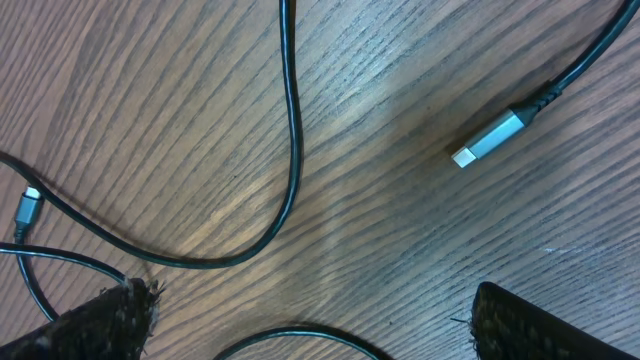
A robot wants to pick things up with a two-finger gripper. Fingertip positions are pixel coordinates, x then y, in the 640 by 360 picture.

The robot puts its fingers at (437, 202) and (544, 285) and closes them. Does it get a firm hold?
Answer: No

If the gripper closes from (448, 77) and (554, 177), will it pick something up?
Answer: Yes

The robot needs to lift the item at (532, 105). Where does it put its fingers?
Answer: [[475, 95], [526, 157]]

